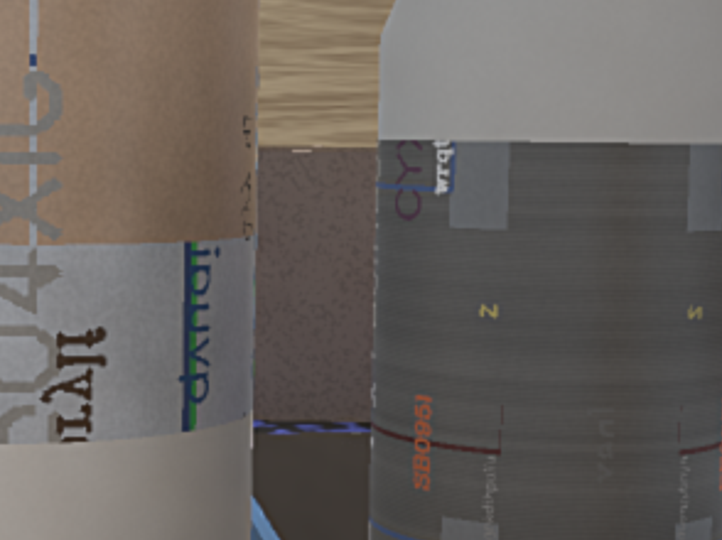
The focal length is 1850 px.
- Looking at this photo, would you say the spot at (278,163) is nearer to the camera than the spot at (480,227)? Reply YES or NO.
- NO
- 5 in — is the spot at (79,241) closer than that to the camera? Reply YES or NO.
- NO
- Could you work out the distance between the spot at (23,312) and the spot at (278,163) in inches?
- Approximately 10.5 in.
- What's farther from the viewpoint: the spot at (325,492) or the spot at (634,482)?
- My answer is the spot at (325,492).
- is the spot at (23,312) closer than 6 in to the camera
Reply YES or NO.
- NO
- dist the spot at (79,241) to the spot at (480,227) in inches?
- About 2.2 in.
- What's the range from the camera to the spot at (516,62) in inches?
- Close to 9.0 in.
